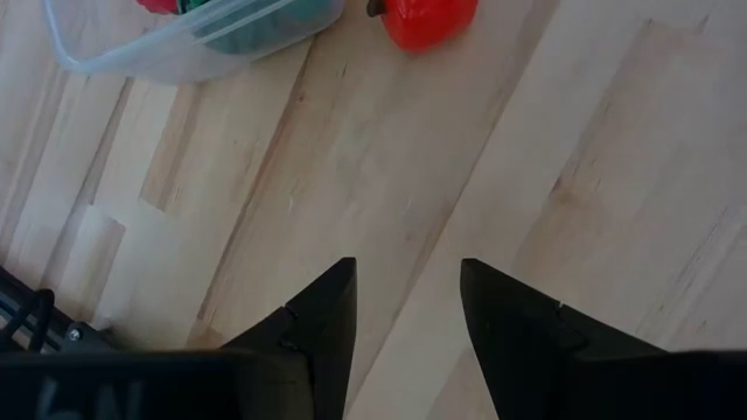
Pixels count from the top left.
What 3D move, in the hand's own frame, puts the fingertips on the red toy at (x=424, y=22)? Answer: 1.6 cm to the right, 8.4 cm up, 13.7 cm forward
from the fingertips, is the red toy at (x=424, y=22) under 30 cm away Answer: yep
